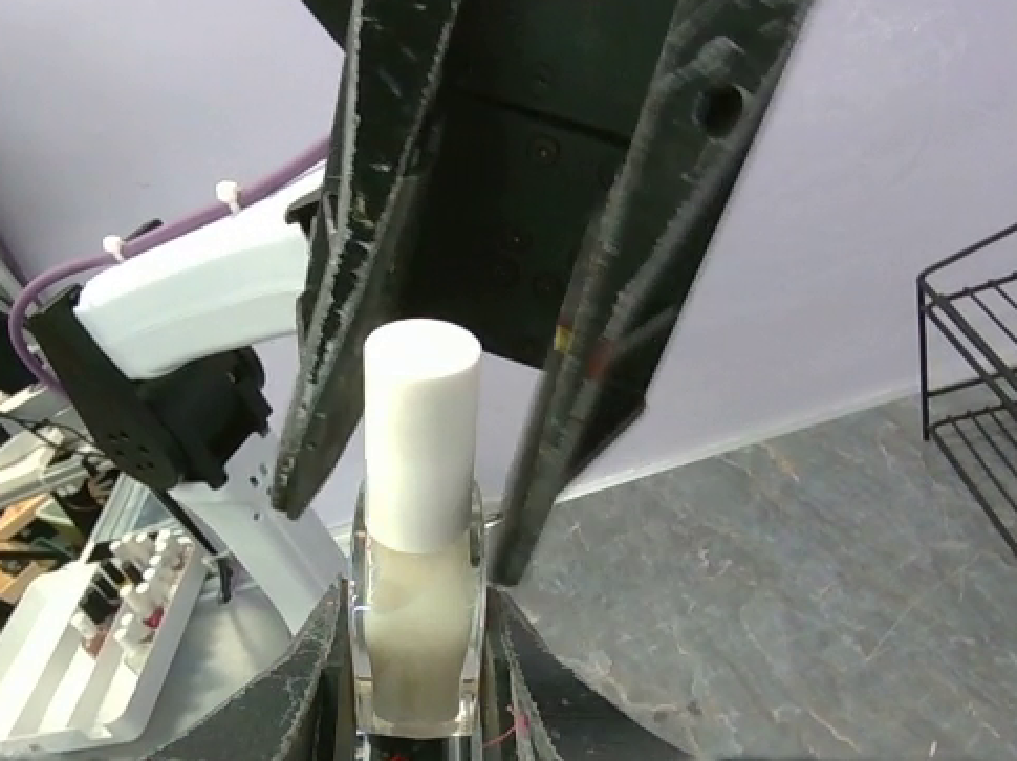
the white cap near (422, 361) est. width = 1.5 centimetres
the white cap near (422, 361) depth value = 10.5 centimetres
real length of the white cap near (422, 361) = 3.3 centimetres
